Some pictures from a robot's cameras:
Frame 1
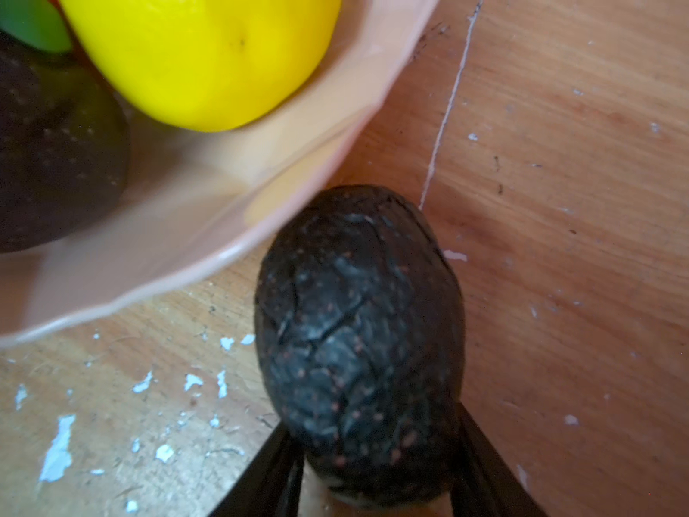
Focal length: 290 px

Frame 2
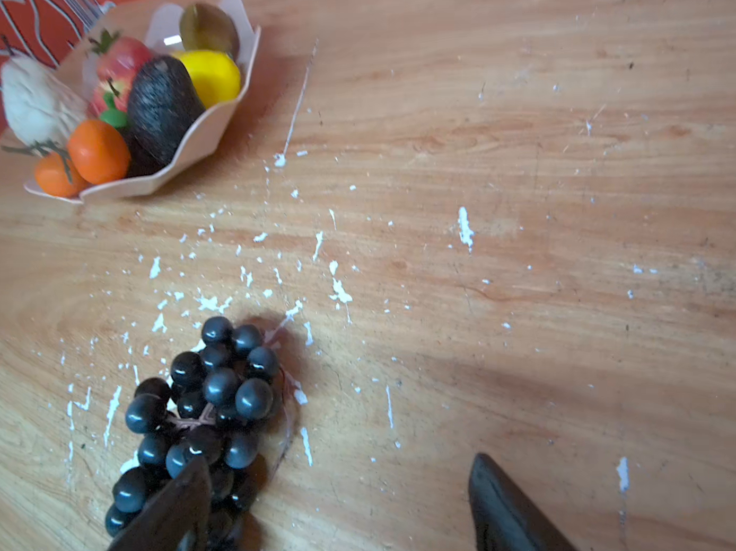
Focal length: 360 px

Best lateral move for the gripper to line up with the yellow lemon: left.
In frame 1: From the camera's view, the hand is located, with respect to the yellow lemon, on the right.
